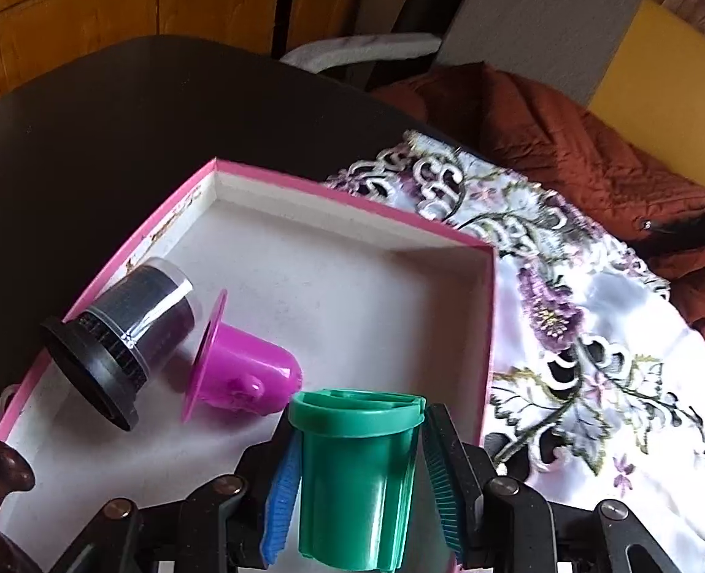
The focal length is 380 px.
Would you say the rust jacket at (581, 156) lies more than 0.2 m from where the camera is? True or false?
true

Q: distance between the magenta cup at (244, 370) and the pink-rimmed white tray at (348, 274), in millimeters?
99 mm

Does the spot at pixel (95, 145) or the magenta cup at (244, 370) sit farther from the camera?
It would be the spot at pixel (95, 145).

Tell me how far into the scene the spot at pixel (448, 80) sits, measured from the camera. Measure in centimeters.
That's 65.1 cm.

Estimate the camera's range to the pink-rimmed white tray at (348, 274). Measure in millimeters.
Roughly 217 mm.

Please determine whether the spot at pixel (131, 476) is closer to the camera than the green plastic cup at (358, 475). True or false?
false

